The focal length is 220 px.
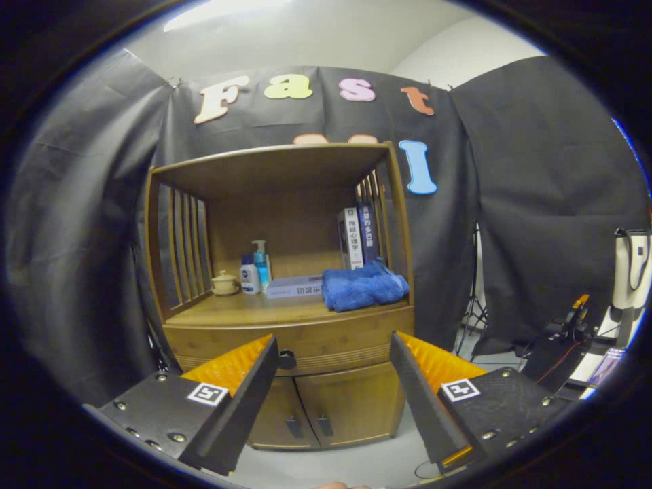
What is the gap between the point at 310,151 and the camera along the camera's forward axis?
0.485 metres

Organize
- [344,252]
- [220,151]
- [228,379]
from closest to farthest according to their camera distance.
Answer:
[228,379], [344,252], [220,151]

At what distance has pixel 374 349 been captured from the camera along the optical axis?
0.421 metres

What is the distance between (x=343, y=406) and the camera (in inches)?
16.48

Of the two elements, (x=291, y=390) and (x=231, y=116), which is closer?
(x=291, y=390)

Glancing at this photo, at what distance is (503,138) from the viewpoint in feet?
2.598

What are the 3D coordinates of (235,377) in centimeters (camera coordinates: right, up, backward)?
(-4.4, -7.2, -8.1)

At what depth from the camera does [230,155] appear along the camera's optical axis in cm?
44.2

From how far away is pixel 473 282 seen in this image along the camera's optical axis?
1081mm

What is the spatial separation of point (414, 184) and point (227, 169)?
809 millimetres

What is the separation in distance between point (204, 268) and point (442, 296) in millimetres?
1076

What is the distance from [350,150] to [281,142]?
580 millimetres

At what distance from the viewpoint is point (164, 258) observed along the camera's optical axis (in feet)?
2.568

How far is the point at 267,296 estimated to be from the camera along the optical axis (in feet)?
1.983

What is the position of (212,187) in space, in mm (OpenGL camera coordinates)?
(-356, 207, -617)

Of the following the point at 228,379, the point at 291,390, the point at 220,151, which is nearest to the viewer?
the point at 228,379

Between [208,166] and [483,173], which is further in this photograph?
[483,173]

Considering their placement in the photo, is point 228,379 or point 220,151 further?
point 220,151

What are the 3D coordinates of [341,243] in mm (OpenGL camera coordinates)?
(53, 4, -782)

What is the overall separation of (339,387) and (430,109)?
1.602m

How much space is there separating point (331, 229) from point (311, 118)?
68.3cm

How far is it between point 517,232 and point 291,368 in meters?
1.172

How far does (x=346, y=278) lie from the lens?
20.20 inches
